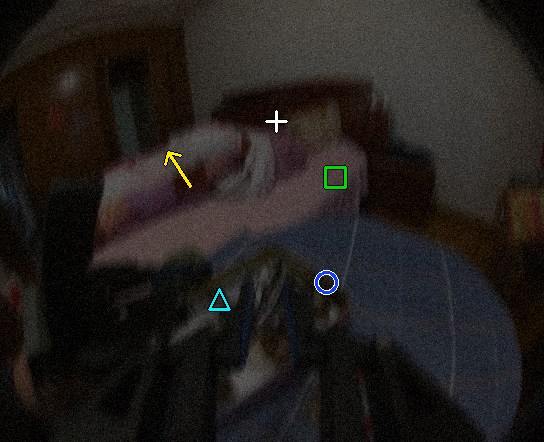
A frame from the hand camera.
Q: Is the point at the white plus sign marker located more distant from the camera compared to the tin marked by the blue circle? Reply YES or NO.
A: YES
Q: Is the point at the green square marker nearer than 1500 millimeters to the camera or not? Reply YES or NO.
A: YES
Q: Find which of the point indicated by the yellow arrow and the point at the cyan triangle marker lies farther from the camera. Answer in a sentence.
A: I think the point indicated by the yellow arrow.
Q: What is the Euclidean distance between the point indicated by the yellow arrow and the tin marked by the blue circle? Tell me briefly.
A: 857 millimeters or so.
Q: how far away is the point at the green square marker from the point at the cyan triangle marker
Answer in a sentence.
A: It comes to 980 millimeters.
